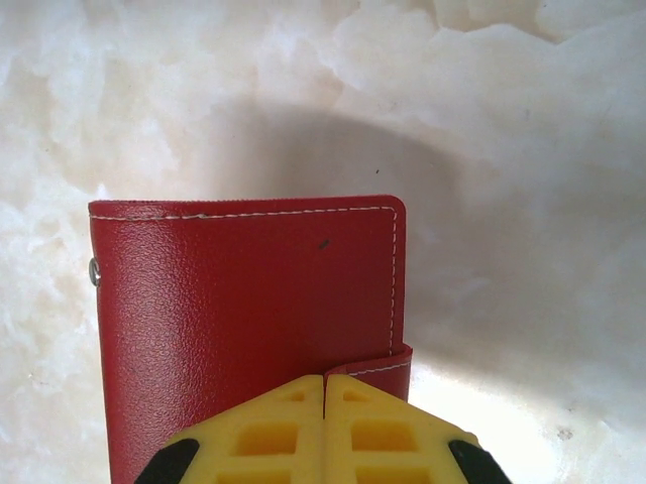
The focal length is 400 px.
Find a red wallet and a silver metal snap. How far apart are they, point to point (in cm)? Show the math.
Red wallet: at (229, 299), depth ~ 8.7 cm
Silver metal snap: at (95, 276), depth ~ 8.8 cm
Gap across the image ~ 3.1 cm
Depth gap = 8.8 - 8.7 = 0.1 cm
Distance = sqrt(gap across the image**2 + depth gap**2) = sqrt(3.1**2 + 0.1**2) = 3.1 cm
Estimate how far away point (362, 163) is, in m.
0.132
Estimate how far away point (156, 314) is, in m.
0.085
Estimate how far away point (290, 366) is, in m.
0.095
